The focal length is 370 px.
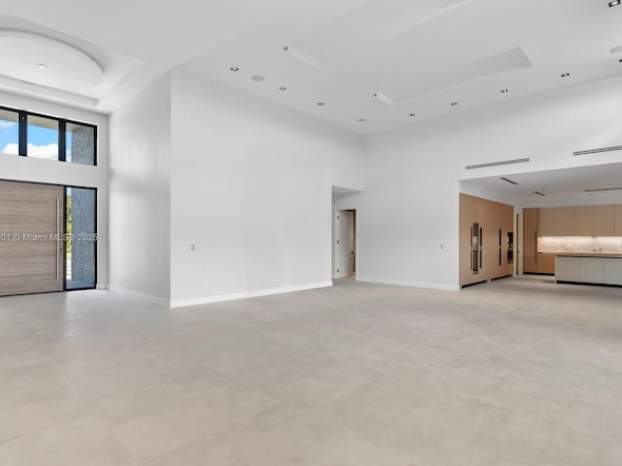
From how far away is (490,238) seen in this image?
12349 millimetres

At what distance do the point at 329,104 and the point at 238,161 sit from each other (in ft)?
9.47

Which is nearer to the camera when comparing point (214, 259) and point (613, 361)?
point (613, 361)

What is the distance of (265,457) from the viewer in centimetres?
226

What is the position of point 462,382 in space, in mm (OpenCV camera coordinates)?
(1435, 1420, 3527)

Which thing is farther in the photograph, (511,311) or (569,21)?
(511,311)

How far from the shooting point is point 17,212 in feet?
28.8

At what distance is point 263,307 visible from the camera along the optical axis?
24.1 ft

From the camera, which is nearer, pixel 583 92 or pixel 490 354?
pixel 490 354

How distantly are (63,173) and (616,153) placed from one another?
13037mm

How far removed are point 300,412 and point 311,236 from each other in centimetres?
756

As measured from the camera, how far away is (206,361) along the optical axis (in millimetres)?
4041

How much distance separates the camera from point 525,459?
2299 mm

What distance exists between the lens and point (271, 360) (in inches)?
161

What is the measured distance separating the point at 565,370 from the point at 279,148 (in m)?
7.56

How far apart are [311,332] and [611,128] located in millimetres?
7940

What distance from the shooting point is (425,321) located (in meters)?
6.20

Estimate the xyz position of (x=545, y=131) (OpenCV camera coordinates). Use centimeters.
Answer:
(554, -240, 892)

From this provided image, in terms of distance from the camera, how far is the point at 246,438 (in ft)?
8.10

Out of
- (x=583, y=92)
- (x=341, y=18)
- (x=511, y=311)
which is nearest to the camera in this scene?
(x=341, y=18)

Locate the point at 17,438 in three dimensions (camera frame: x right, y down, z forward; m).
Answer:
(-1.99, 1.39, 2.42)

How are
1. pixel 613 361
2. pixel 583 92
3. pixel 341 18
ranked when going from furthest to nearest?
pixel 583 92 > pixel 341 18 > pixel 613 361

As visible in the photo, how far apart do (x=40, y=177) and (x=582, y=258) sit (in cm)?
1571
